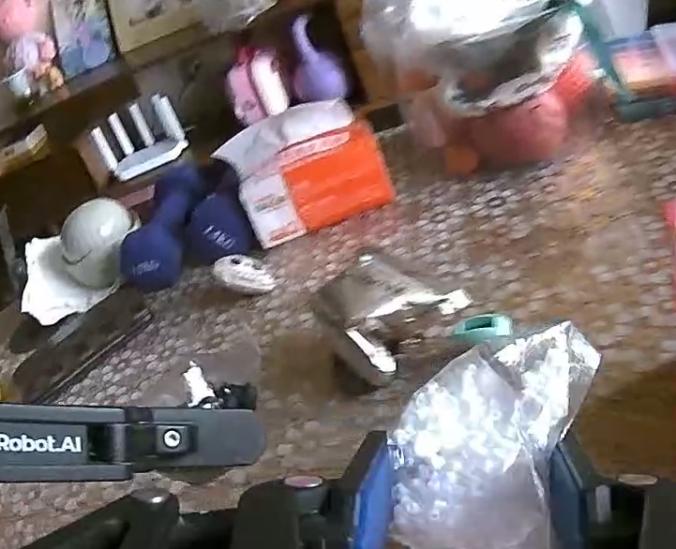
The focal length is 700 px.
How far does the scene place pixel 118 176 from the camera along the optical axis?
2015mm

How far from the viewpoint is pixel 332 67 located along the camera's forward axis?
1.78m

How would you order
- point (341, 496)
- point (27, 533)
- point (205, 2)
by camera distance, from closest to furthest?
point (341, 496), point (27, 533), point (205, 2)

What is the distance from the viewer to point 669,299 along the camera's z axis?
0.41 metres

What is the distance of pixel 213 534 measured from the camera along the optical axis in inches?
3.52

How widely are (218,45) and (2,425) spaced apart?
197.3 centimetres

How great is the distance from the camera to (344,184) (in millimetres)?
619

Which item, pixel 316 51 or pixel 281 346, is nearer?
pixel 281 346

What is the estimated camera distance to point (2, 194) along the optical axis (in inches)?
78.51

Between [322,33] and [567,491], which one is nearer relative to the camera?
[567,491]

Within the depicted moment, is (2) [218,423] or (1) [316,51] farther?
(1) [316,51]

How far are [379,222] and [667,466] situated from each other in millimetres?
361

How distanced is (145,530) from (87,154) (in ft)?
6.68

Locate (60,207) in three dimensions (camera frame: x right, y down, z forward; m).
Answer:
(-0.852, -0.200, 2.016)

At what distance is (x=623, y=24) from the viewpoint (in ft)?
5.36

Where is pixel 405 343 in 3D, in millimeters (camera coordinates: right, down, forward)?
(44, 45, 455)

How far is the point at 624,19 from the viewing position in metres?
1.62

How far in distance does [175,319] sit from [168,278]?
2.27 inches

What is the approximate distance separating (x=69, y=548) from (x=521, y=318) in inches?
15.85

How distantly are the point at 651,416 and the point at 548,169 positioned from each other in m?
0.30

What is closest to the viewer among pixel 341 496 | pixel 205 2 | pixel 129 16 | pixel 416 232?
pixel 341 496

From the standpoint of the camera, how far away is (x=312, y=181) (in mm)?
616

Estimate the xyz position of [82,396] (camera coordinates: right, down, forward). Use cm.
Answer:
(-22.4, 10.3, 57.3)
